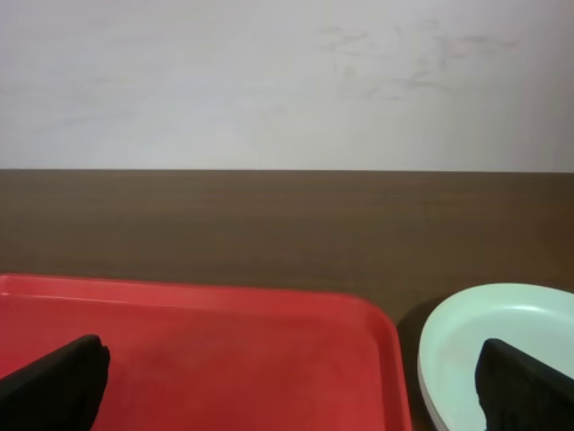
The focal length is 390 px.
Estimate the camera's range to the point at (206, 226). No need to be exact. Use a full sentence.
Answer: From where the picture was taken, the point at (206, 226) is about 48 cm away.
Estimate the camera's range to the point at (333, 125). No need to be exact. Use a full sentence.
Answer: The depth of the point at (333, 125) is 59 cm.
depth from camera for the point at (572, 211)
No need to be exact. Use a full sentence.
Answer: The picture puts the point at (572, 211) at a depth of 49 cm.
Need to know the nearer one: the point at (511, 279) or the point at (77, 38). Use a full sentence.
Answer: The point at (511, 279) and the point at (77, 38) differ in depth, and the closer of them is the point at (511, 279).
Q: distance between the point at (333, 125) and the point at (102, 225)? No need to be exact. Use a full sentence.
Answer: A string stretched from the point at (333, 125) to the point at (102, 225) would measure 35 cm.
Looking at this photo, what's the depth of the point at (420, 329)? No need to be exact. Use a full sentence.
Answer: The point at (420, 329) sits 32 cm from the camera.
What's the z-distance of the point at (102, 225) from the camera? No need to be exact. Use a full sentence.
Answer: By my estimate, the point at (102, 225) is 50 cm from the camera.
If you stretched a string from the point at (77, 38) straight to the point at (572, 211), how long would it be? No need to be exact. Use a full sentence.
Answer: The straight-line distance between the point at (77, 38) and the point at (572, 211) is 72 cm.
